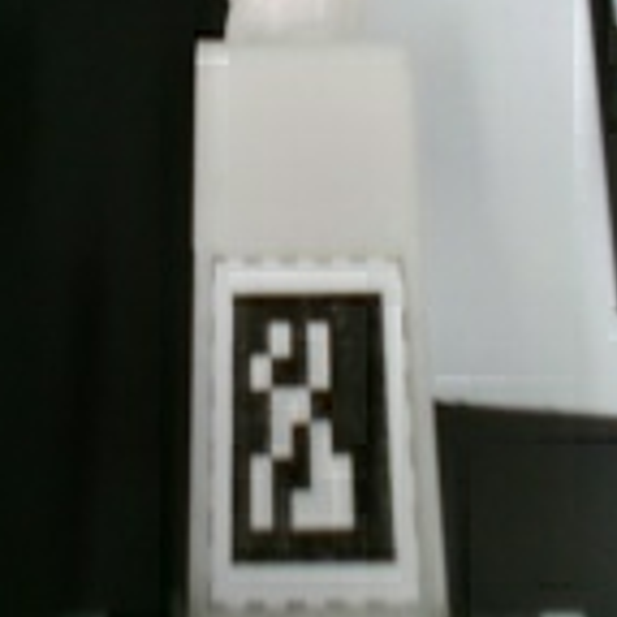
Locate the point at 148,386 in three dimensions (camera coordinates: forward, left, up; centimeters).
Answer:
(11.8, 2.8, -0.8)

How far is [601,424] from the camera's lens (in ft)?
0.403

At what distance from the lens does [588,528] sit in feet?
0.389

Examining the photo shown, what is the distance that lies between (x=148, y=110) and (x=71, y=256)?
0.87 inches

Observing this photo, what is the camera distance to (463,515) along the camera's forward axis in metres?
0.117

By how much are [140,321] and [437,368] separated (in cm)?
5.3

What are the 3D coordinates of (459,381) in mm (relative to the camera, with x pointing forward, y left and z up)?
(123, -27, -7)

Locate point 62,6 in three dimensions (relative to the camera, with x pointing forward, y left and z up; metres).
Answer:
(0.135, 0.049, 0.034)

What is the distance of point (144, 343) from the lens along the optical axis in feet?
0.393

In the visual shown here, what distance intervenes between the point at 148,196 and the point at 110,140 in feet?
0.034

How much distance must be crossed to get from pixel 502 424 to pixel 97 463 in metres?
0.070

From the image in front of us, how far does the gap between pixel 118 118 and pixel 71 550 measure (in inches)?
1.86

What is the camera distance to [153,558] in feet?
0.366

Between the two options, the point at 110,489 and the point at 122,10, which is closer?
the point at 110,489

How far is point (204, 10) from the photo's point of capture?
0.137 meters

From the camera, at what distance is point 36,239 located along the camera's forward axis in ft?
0.403

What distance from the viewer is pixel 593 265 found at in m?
0.129

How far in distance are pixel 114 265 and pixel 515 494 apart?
0.074 m

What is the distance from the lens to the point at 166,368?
119 millimetres
